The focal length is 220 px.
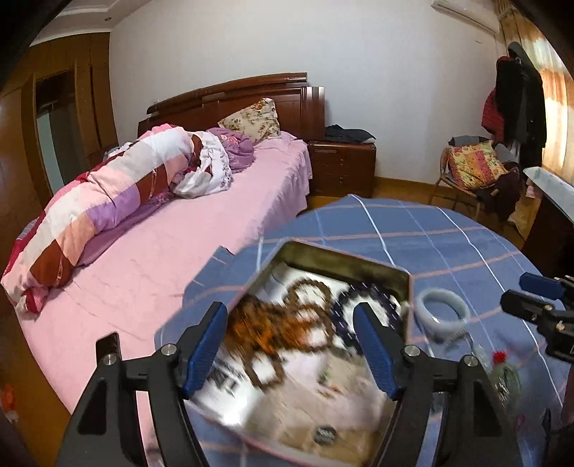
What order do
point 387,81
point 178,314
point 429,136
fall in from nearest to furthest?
point 178,314, point 387,81, point 429,136

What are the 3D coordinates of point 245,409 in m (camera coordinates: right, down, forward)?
(-0.034, 0.127, 0.138)

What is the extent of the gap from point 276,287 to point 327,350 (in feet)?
0.30

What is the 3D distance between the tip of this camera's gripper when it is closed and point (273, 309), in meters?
0.08

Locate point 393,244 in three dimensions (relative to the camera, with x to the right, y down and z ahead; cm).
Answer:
(15.7, -0.5, 30.9)

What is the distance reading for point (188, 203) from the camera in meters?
0.82

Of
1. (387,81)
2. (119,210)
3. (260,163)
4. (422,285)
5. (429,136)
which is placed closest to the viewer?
(422,285)

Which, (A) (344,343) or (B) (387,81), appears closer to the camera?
(A) (344,343)

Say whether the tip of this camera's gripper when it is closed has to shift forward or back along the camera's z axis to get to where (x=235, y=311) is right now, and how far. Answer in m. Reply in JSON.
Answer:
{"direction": "forward", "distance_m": 0.050}

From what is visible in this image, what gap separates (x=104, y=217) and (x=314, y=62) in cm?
192.7

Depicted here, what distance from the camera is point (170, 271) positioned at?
49.5 centimetres

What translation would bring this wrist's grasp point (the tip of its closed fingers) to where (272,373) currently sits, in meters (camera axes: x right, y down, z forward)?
(-0.014, 0.072, 0.036)

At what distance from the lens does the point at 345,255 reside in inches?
9.15

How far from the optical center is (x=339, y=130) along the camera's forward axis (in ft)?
5.48

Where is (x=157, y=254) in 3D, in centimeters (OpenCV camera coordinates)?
(-37.6, 2.0, 55.2)

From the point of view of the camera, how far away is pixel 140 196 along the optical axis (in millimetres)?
677

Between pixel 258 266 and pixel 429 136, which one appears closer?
pixel 258 266

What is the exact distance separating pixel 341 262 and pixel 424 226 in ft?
0.70

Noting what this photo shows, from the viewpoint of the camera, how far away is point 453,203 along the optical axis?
1.51 m

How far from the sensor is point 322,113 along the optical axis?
1505mm

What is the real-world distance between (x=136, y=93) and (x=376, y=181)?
294.5 cm

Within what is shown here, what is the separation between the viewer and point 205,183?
0.85m

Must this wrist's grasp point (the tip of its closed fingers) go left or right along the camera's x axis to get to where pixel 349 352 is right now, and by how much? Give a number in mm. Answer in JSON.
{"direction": "right", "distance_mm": 56}

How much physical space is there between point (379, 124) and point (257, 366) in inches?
82.74

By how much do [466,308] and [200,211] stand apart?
795 millimetres

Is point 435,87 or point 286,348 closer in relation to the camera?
point 286,348

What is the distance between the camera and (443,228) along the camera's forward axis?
33.3 centimetres
